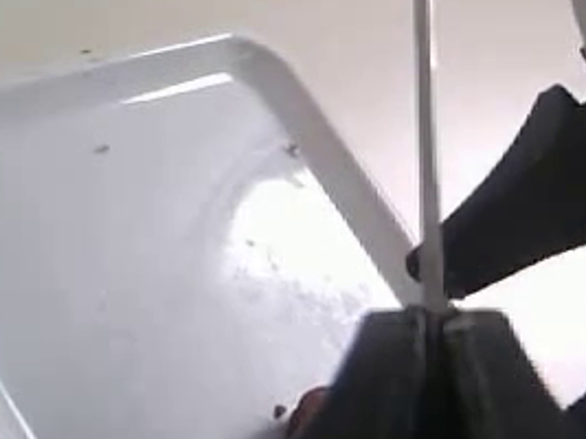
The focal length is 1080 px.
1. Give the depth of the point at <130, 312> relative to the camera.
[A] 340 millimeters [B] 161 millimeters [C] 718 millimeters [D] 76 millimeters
A
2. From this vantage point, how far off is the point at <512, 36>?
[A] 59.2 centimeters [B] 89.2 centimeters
A
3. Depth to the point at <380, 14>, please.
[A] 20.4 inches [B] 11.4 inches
A
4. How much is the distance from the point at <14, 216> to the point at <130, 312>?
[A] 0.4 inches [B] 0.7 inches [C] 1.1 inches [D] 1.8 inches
D
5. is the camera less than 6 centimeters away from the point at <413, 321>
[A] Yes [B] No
B
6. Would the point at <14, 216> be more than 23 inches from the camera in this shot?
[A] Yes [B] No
B
